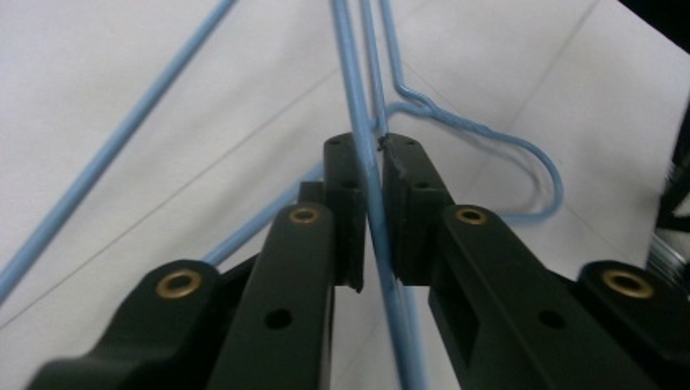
does the camera sit more than 10 centimeters from the surface at [572, 254]
Return a boolean.
True
Now determine: the surface at [445, 134] or the surface at [360, 213], which is farther from the camera?
The surface at [445, 134]
depth from camera for the surface at [88, 138]
(in centimeters)
13.4 centimeters
Please report the distance between the lens and the surface at [43, 116]. (in centimeters)
13.3 centimeters
how far apart the surface at [508, 195] and the surface at [360, 213]
(in centimeters)
13.2 centimeters
The surface at [379, 88] — depth? (in centimeters)
19.0 centimeters
Tell me the distance from the viewpoint to the surface at [508, 195]. (in centimeters)
18.9 centimeters
I need the actual distance from the surface at [43, 116] to the surface at [379, 88], not the on-screen one. (in centimeters)
14.8 centimeters
